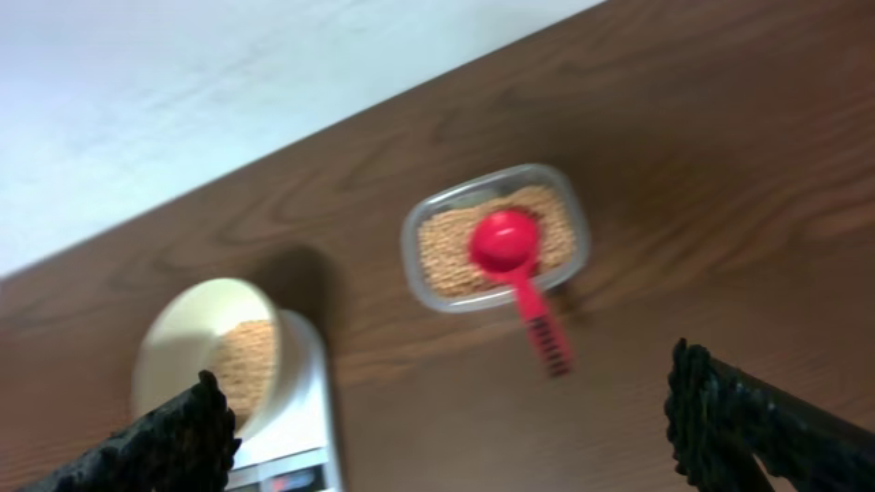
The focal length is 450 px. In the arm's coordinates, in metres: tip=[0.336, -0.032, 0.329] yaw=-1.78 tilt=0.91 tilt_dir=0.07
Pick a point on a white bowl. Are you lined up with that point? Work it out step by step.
White bowl: pixel (223, 302)
Spot straight below the gripper: (563, 439)
Gap right in the picture ≈ -0.331 m
Gap up in the picture ≈ 0.131 m
Picture right, in the arm's axes = (cos(yaw), sin(yaw)) = (cos(-1.78), sin(-1.78)) = (-0.208, -0.978)
Picture up, in the arm's axes = (-sin(yaw), cos(yaw)) = (0.978, -0.208)
Move = gap right * picture right + gap up * picture up = -0.331 * (-0.208, -0.978) + 0.131 * (0.978, -0.208) = (0.197, 0.296) m
Target = tip + move = (0.336, -0.032) + (0.197, 0.296) = (0.533, 0.264) m
Distance to move = sqrt(0.197^2 + 0.296^2) = 0.356 m
Lined up (within 0.02 m)? 0.356 >= 0.02, so no
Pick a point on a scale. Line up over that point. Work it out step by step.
Scale: pixel (287, 457)
Spot straight below the gripper: (563, 439)
Gap right in the picture ≈ -0.268 m
Gap up in the picture ≈ -0.018 m
Picture right, in the arm's axes = (cos(yaw), sin(yaw)) = (cos(-1.78), sin(-1.78)) = (-0.208, -0.978)
Picture up, in the arm's axes = (-sin(yaw), cos(yaw)) = (0.978, -0.208)
Move = gap right * picture right + gap up * picture up = -0.268 * (-0.208, -0.978) + (-0.018) * (0.978, -0.208) = (0.038, 0.266) m
Target = tip + move = (0.336, -0.032) + (0.038, 0.266) = (0.374, 0.234) m
Distance to move = sqrt(0.038^2 + 0.266^2) = 0.269 m
Already lined up (within 0.02 m)? 0.269 >= 0.02, so no
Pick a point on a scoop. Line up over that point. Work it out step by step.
Scoop: pixel (502, 246)
Spot straight below the gripper: (563, 439)
Gap right in the picture ≈ -0.031 m
Gap up in the picture ≈ 0.159 m
Picture right, in the arm's axes = (cos(yaw), sin(yaw)) = (cos(-1.78), sin(-1.78)) = (-0.208, -0.978)
Picture up, in the arm's axes = (-sin(yaw), cos(yaw)) = (0.978, -0.208)
Move = gap right * picture right + gap up * picture up = -0.031 * (-0.208, -0.978) + 0.159 * (0.978, -0.208) = (0.162, -0.003) m
Target = tip + move = (0.336, -0.032) + (0.162, -0.003) = (0.498, -0.035) m
Distance to move = sqrt(0.162^2 + (-0.003)^2) = 0.162 m
Already lined up (within 0.02 m)? 0.162 >= 0.02, so no
